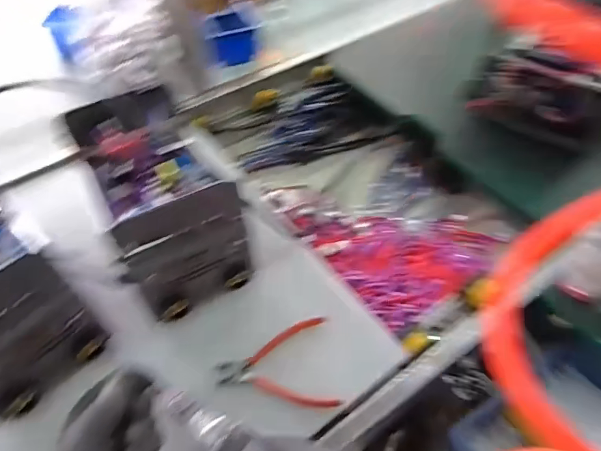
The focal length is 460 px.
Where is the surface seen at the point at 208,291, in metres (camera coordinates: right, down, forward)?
(-0.118, 0.085, 0.588)

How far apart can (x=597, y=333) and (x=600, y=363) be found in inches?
1.50

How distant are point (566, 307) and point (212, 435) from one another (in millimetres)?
491

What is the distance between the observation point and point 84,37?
0.784 m

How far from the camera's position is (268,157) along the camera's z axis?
852mm

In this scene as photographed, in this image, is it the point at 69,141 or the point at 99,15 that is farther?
the point at 99,15

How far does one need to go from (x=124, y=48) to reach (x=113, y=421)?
650mm

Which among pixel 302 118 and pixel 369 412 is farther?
pixel 302 118

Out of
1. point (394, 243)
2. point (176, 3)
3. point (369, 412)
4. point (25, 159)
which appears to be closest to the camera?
point (369, 412)

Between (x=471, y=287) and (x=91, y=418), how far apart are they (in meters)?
0.501

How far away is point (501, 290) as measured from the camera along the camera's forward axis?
623 mm

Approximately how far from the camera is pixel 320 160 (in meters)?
0.901

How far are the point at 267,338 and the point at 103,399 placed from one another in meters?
0.243

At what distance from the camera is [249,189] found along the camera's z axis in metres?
0.778

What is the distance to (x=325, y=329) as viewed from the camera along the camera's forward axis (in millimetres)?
583

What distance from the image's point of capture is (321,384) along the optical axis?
1.826 ft

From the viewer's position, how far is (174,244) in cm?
51.1

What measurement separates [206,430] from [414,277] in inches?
16.19

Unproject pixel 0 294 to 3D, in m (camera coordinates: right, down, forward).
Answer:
(-0.293, 0.067, 0.447)

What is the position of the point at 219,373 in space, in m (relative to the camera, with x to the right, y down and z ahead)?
(-0.100, 0.183, 0.565)

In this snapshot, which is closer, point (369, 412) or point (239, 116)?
point (369, 412)

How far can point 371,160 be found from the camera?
0.873m

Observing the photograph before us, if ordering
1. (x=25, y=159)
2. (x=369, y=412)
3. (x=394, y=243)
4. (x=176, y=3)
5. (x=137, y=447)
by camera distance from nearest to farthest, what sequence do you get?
(x=137, y=447) → (x=369, y=412) → (x=394, y=243) → (x=176, y=3) → (x=25, y=159)
